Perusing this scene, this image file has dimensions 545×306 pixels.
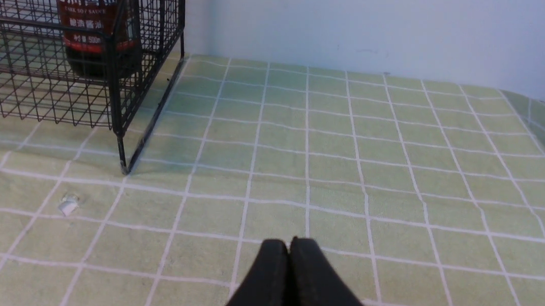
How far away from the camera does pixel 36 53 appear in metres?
0.578

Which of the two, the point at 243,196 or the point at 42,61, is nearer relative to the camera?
the point at 243,196

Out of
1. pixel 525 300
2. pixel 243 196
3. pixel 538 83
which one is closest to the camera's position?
pixel 525 300

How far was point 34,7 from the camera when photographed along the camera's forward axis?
57.0 centimetres

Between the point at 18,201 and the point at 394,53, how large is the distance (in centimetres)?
45.0

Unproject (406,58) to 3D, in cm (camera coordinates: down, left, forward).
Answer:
(-12.1, -17.1, 58.9)

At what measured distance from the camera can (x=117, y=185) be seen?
1.266ft

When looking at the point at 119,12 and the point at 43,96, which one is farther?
the point at 43,96

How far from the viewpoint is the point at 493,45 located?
1.875 feet

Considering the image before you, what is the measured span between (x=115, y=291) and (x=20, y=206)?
0.118 m

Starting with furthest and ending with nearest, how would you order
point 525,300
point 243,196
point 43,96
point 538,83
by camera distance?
point 538,83 → point 43,96 → point 243,196 → point 525,300

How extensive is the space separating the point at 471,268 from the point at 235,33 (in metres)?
0.390

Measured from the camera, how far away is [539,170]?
46.2 centimetres

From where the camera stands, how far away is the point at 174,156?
0.427 m

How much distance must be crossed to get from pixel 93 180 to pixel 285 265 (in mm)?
328

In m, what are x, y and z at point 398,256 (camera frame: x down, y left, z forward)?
(0.078, -0.095, 0.345)

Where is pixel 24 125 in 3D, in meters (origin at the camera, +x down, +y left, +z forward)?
(-0.026, 0.239, 0.448)

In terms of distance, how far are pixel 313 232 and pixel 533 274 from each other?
0.537 ft

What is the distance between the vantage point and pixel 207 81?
55.6cm

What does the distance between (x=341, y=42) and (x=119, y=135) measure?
320mm

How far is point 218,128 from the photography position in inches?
18.65

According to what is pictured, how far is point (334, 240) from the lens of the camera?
35.4 centimetres

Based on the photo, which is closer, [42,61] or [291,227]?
[291,227]
